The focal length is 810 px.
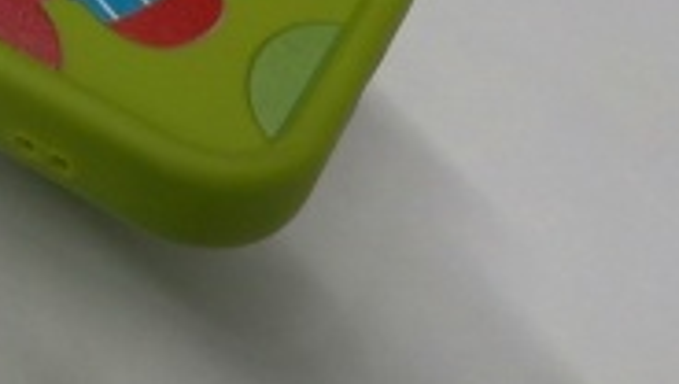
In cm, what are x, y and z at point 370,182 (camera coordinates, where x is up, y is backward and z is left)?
(0.2, -18.3, -0.7)

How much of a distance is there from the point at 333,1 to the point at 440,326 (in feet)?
0.256

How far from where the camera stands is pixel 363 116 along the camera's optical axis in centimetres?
19.4

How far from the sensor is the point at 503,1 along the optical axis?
0.233 meters

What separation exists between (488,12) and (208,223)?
0.157 meters

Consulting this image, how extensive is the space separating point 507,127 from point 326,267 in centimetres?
6.6

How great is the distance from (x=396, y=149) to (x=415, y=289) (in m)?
0.037

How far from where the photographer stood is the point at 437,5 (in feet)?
0.739

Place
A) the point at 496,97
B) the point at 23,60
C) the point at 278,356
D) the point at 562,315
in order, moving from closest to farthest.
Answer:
the point at 23,60, the point at 278,356, the point at 562,315, the point at 496,97

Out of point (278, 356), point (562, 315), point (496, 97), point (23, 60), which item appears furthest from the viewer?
point (496, 97)

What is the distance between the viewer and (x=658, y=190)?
0.206m

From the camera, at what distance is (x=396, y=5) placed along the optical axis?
116 mm

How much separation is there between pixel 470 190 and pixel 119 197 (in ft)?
0.369

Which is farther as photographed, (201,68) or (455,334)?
(455,334)

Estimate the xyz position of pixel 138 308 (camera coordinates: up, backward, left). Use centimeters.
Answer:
(-2.2, -15.0, 3.9)

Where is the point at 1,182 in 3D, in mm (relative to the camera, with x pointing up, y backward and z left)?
(2, -158, 68)

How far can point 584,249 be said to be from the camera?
7.41 inches

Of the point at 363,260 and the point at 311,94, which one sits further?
the point at 363,260

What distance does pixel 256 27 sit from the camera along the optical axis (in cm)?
10.7

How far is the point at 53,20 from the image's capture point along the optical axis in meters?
0.097

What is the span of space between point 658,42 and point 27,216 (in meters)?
0.181

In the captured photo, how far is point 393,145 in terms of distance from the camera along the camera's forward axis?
0.628ft

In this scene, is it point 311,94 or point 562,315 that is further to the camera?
point 562,315
